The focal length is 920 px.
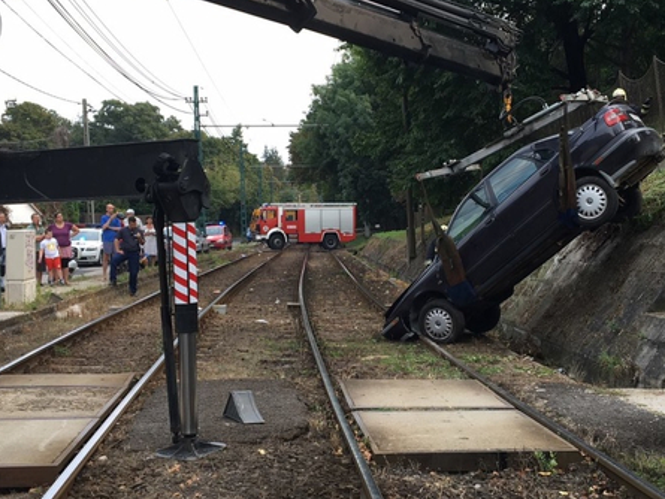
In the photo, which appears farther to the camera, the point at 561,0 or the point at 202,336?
the point at 561,0

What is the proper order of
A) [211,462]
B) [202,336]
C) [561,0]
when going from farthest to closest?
[561,0] → [202,336] → [211,462]

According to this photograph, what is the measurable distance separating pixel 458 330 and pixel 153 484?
7119mm

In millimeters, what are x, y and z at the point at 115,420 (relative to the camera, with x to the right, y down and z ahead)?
(-1810, 1432, 7751)

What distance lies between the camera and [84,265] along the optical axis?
36.6 metres

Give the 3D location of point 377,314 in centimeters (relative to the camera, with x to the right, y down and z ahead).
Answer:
(86, 124, 1758)

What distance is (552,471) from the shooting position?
6166 millimetres

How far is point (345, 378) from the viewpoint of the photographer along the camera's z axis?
9.82m

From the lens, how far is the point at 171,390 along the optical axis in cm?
707

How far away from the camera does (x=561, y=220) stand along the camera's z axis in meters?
11.0

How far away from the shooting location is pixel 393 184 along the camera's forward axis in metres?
26.7

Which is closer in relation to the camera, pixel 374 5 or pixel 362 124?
pixel 374 5

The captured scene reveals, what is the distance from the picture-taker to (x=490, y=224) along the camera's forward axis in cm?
1163

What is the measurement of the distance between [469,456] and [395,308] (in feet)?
22.1

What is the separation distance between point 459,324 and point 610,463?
6.66m

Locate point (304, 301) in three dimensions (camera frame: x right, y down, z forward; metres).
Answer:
(-0.62, 1.13, 20.18)

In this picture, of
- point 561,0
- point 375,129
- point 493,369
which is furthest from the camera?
point 375,129

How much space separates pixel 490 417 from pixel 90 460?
3201 mm

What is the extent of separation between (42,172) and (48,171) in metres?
0.08

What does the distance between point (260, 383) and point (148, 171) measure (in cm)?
314

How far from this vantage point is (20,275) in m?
18.5

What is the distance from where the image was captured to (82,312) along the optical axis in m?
18.1

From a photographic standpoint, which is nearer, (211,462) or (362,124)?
(211,462)
